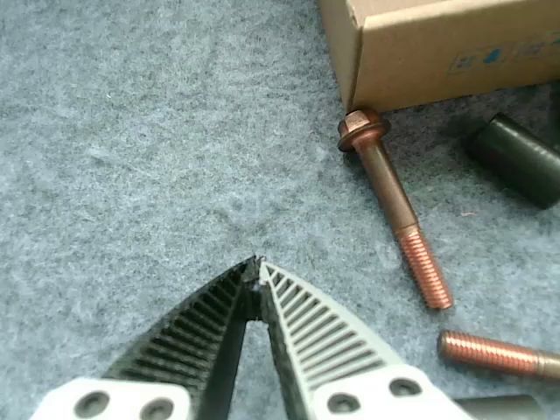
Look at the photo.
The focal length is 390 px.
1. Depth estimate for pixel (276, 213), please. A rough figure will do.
15 centimetres
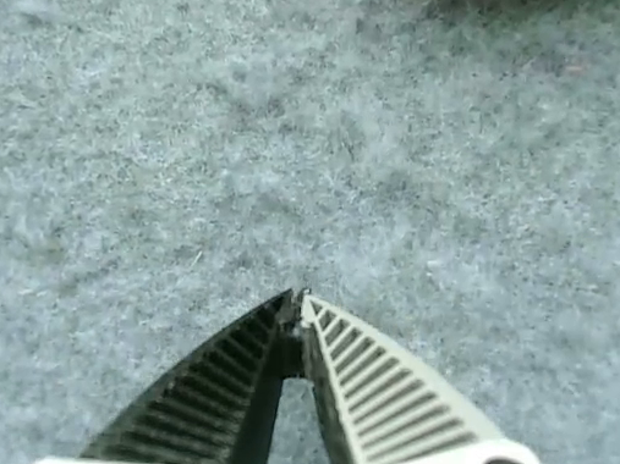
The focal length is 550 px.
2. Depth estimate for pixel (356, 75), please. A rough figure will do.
14 centimetres
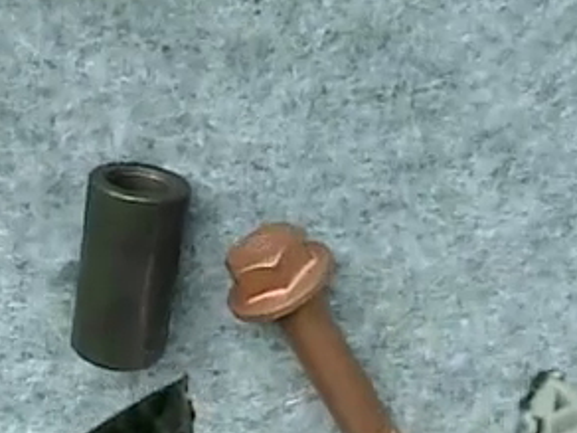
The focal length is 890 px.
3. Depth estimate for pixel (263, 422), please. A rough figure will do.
18 centimetres
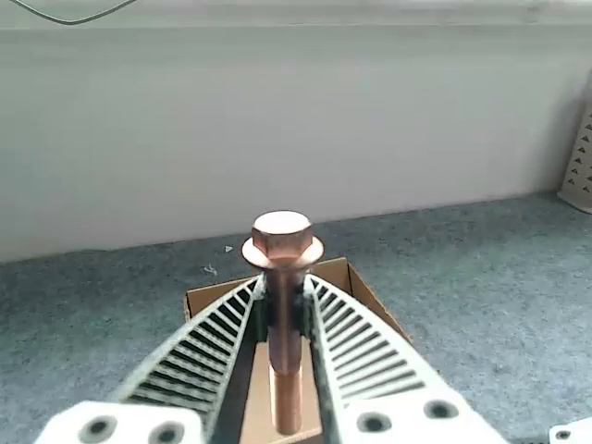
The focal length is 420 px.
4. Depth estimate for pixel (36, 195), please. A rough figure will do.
44 centimetres
